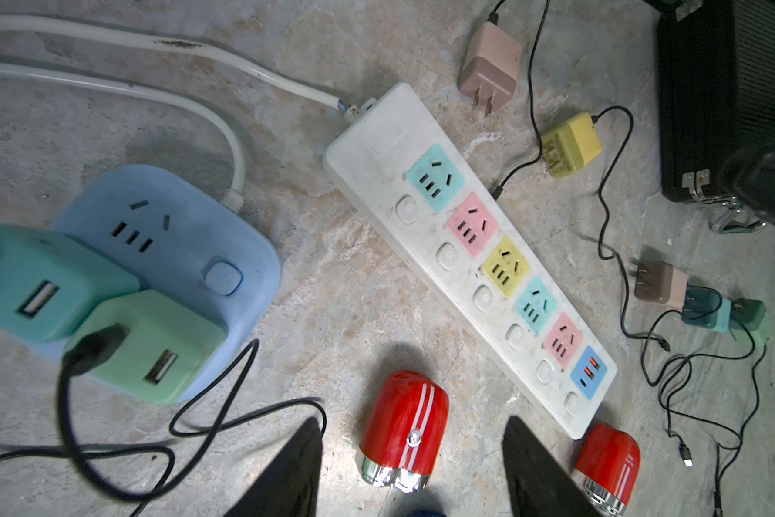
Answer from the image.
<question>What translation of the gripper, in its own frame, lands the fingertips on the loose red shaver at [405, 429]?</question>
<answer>That's 0.4 cm left, 9.4 cm down and 6.5 cm forward.</answer>
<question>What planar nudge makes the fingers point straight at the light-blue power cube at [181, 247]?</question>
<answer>Move the gripper 12.2 cm left and 2.4 cm up.</answer>
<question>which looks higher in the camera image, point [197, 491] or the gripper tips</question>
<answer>In the camera image, the gripper tips appear higher than point [197, 491].</answer>
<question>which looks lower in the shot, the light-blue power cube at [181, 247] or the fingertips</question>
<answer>The fingertips are lower in the shot.</answer>
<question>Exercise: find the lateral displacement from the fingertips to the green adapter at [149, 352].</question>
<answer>Best guess: 10.2 cm left.</answer>
